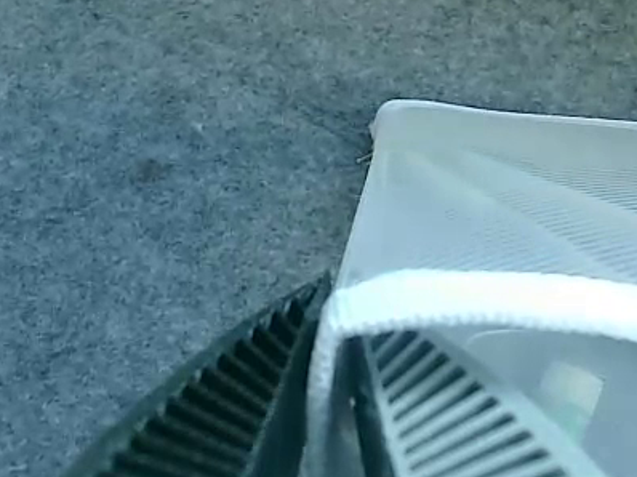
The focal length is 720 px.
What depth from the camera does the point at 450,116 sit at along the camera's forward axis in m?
0.289

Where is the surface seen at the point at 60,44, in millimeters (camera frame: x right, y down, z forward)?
(-113, -86, 320)

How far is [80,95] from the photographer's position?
1.018ft

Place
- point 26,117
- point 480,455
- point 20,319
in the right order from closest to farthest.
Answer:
point 480,455
point 20,319
point 26,117

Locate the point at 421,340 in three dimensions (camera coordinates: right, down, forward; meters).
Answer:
(0.016, 0.016, 0.116)

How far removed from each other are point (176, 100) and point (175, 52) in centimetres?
2.4

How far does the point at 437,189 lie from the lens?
265mm

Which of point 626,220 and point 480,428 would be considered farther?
point 626,220

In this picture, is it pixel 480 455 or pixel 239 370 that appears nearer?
pixel 480 455

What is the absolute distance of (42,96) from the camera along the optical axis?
12.27 inches

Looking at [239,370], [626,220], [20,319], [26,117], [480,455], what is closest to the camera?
[480,455]

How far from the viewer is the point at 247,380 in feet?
0.364

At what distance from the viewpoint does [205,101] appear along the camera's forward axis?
1.001 feet

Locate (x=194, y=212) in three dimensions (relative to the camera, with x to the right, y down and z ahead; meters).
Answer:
(-0.049, -0.011, 0.289)

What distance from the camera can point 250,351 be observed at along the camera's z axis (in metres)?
0.116

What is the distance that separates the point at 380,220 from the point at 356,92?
63 millimetres

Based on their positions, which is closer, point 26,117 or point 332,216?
point 332,216

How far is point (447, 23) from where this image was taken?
0.310 metres

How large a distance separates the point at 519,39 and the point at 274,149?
0.382 ft

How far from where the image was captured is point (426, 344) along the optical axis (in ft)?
0.377

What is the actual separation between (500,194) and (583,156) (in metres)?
0.038

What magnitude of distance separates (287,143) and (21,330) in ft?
0.402

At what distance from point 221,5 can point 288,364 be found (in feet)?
0.799
